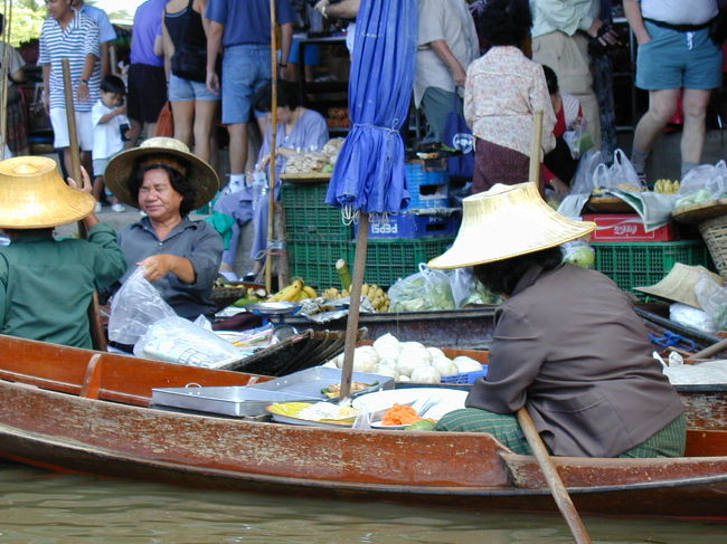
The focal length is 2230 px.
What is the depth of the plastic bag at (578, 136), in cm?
1618.7
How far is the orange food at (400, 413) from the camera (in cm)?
913.7
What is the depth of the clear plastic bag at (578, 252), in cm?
1424.2
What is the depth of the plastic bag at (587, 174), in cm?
1580.9
